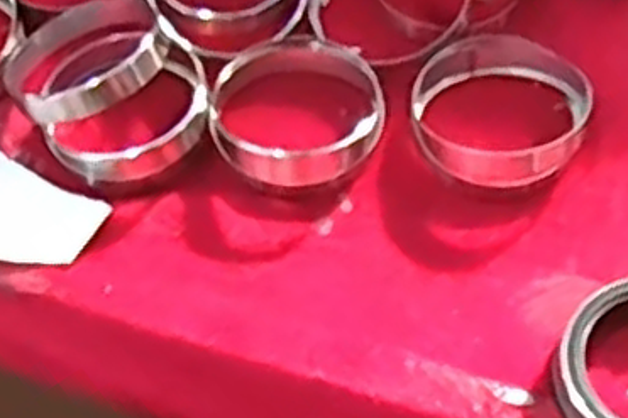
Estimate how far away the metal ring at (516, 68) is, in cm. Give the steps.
Endpoints: (409, 109), (593, 109)
Physical span ≈ 7.7 cm
Apparent span = 593 - 409 = 184 px
Focal length ≈ 1060 px
Distance = focal length · physical span / apparent span = 1060 · 7.7 / 184 = 44.4 cm
